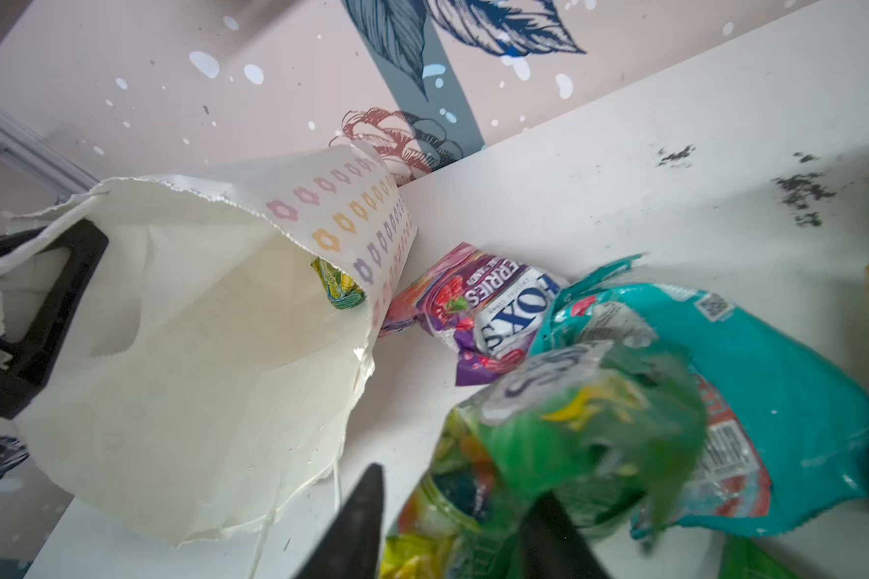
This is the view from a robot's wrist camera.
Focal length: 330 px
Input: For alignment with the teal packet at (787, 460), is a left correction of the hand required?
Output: no
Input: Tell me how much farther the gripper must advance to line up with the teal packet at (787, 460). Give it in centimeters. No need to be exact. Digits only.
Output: 3
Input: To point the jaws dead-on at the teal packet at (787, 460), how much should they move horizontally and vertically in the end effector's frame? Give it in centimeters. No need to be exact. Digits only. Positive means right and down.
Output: 13, 3
